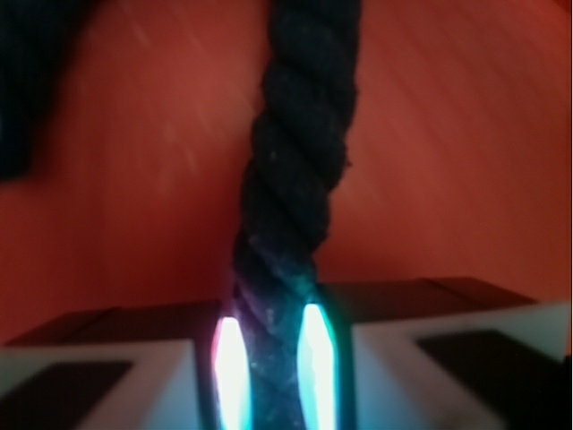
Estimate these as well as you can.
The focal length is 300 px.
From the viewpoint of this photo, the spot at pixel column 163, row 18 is 0.068 meters away.
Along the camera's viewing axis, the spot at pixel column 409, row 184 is 0.077 meters out.
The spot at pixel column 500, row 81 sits 0.075 meters from the camera.
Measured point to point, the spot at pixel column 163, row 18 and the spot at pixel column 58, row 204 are 0.053 meters apart.
